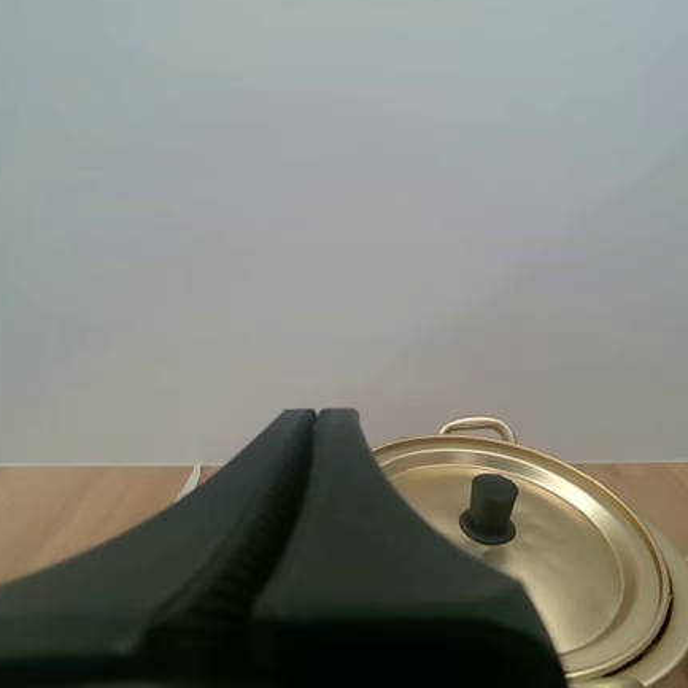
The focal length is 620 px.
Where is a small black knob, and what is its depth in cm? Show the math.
Pixel: (487, 521)
Endpoints: (486, 544), (491, 474)
Span in pixels = √((491 - 486)² + (544 - 474)²) = 70 px
Actual span ≈ 3.2 cm
Depth = focal length × actual span / span in pixels = 620 × 3.2 / 70 = 28.3 cm
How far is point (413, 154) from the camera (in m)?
0.442
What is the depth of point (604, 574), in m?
0.288
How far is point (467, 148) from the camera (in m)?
0.441
